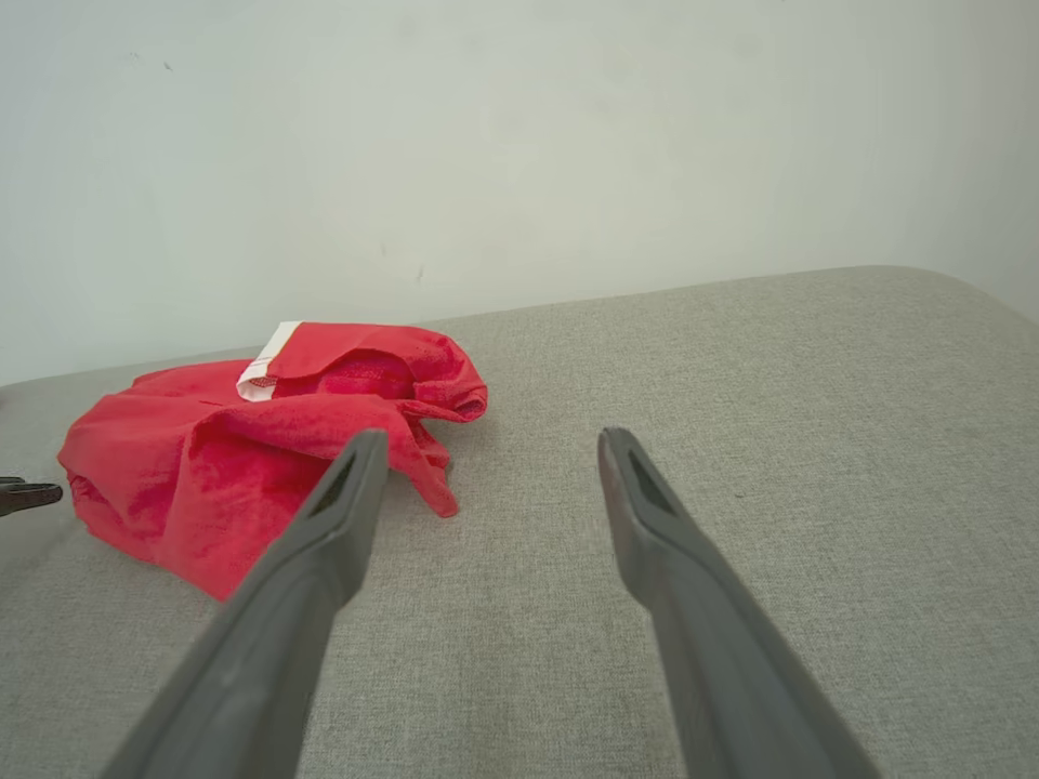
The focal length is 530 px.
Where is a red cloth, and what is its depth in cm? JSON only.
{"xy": [194, 463], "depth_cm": 22.0}
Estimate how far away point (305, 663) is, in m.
0.069
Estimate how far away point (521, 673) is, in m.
0.200
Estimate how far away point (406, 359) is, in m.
0.273
